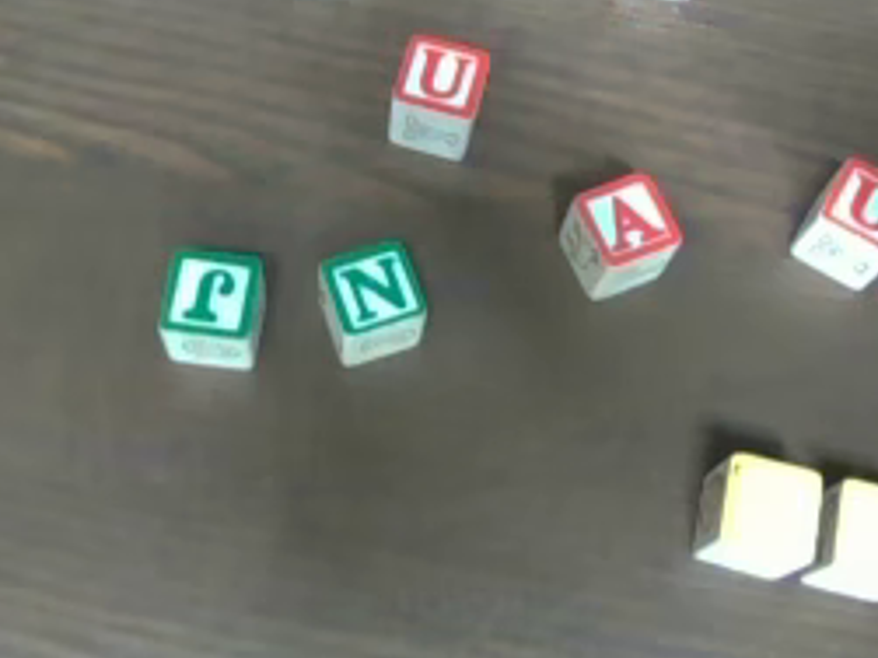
Input: To hide the green-lettered cube at pixel (218, 285), which half of the photo should you cover, the right or left?
Output: left
Input: Which side, left or right, should the arm veer to deliberately nudge the green-lettered cube at pixel (218, 285)?
Output: left
